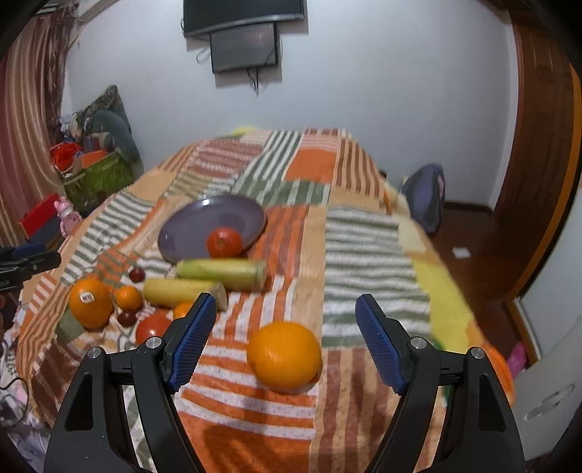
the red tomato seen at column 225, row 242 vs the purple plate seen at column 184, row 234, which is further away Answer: The purple plate
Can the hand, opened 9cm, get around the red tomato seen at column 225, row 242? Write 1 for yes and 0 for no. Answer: 1
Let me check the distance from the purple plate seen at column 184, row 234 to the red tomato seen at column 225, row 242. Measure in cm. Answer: 14.1cm
